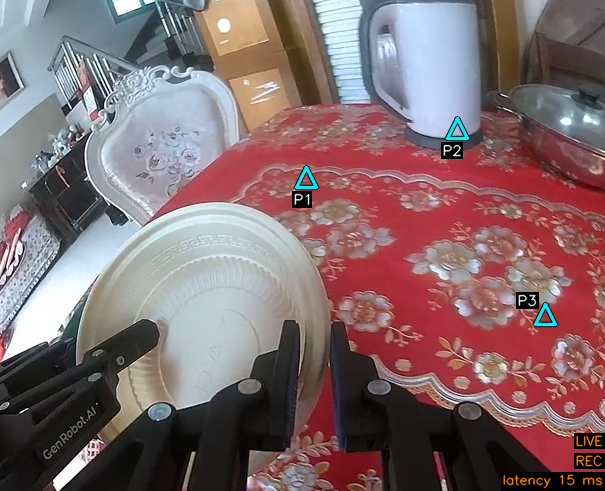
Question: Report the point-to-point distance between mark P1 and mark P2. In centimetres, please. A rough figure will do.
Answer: 25

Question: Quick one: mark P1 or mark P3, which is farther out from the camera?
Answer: mark P1

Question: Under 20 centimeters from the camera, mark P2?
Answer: no

